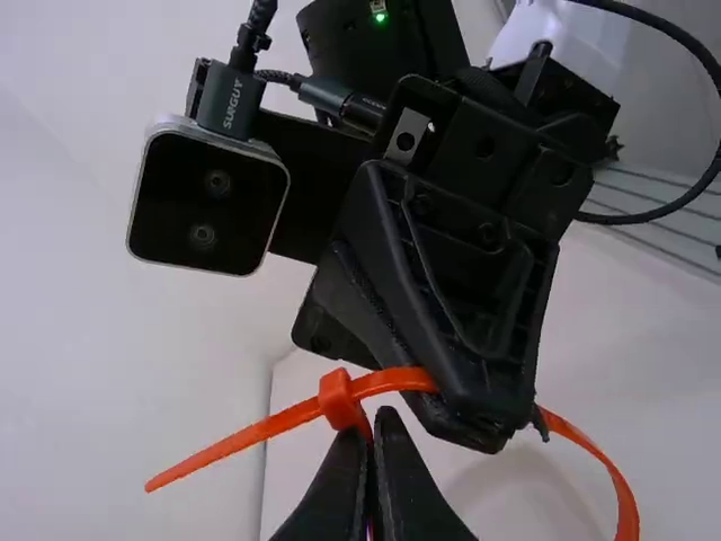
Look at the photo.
Prompt: Estimate the distance from the camera to the spot at pixel column 303, row 141. I need it in millimeters. A rough figure will do. Say it as you would aloud.
Response: one hundred fifty-one millimetres

Prompt: The spot at pixel column 303, row 141 and the spot at pixel column 399, row 299: distance? I need it in millimeters. A rough figure will do. Say it as you would aloud.
Response: eighty-one millimetres

Prompt: Give the 3D distance separating the spot at pixel column 204, row 51 and the spot at pixel column 107, row 502. I need it in millimeters. A rough figure will do. Say it as you would aloud.
Response: six hundred ninety millimetres

Prompt: Check which of the spot at pixel column 204, row 51 and the spot at pixel column 488, row 400 is farther from the camera.
Response: the spot at pixel column 204, row 51

Prompt: Depth of the spot at pixel column 675, row 347 from the viewer? I need it in millimeters. A rough figure will do. Say it as you would aloud.
Response: four hundred seventy-six millimetres

Prompt: Kindly provide the distance between the spot at pixel column 488, row 400 and the spot at pixel column 675, row 347. I need it in millimeters. A rough figure will do. Say it as you would aloud.
Response: five hundred eleven millimetres

Prompt: I'd like the distance from the camera to the spot at pixel column 373, row 30. I need it in millimeters. A rough figure will do. Say it as you would aloud.
Response: one hundred ninety-one millimetres

Prompt: Distance of the spot at pixel column 399, row 299 from the lens? I need it in millimeters. A rough figure will do. Say it as you would aloud.
Response: ninety-five millimetres

